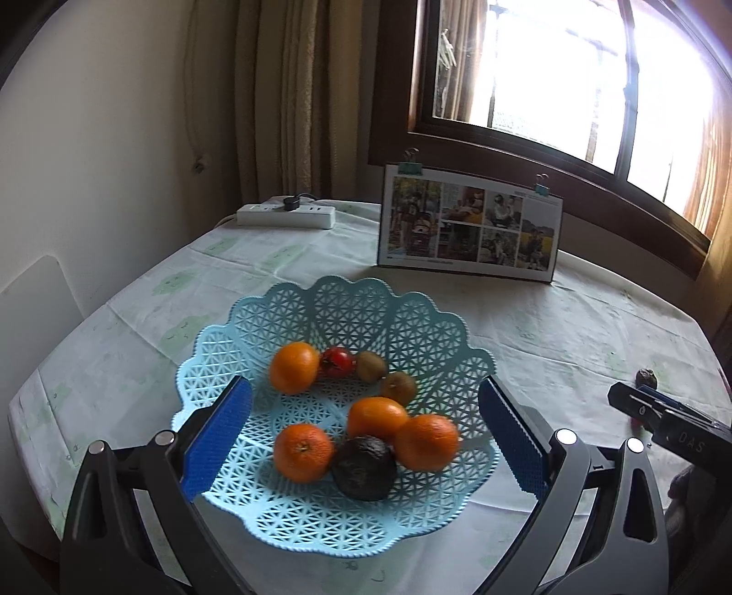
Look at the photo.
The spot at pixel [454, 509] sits 0.103 m from the camera.
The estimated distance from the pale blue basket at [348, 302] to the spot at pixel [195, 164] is 0.700 m.
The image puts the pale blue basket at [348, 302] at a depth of 0.254 m.
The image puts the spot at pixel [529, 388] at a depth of 0.227 m.
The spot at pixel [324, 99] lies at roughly 0.615 m from the camera.
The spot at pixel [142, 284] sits 0.320 m from the camera.
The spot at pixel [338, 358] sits 0.215 m from the camera.
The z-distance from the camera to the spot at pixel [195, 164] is 0.619 m.
